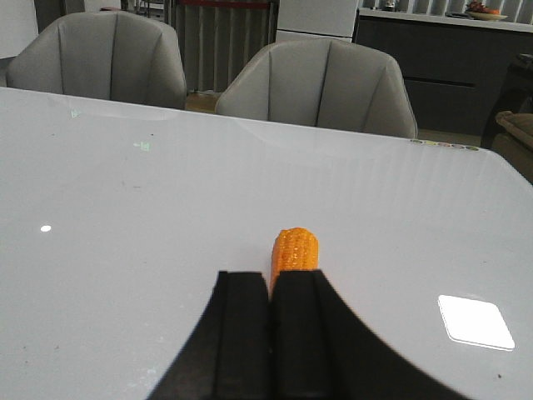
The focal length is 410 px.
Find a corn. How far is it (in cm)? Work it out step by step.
Position in the image: (295, 252)
Edges: (271, 258), (317, 260)
Size in pixels = √((317 - 271)² + (260 - 258)²) = 46 px
Actual size ≈ 4.3 cm
Depth = focal length · actual size / size in pixels = 410 · 4.3 / 46 = 38.3 cm
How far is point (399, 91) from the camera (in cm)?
94.0
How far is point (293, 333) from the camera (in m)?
0.090
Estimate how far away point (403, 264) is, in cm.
45.3
